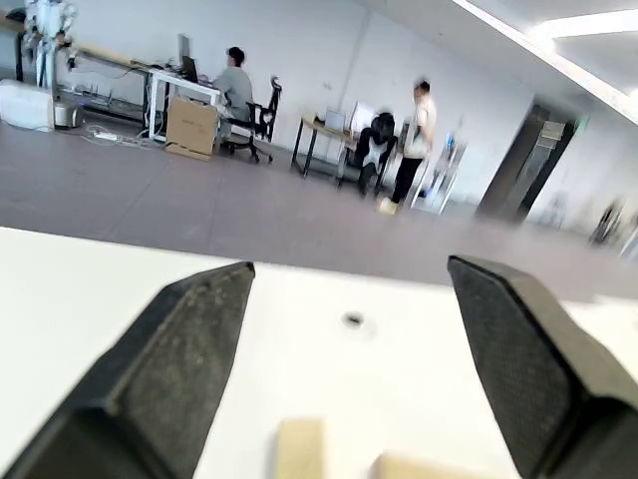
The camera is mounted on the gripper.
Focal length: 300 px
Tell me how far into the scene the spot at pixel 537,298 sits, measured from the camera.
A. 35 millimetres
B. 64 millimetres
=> B
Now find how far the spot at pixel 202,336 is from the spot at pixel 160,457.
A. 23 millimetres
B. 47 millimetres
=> A
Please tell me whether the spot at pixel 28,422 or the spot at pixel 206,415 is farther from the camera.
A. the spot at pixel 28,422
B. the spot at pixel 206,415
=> A
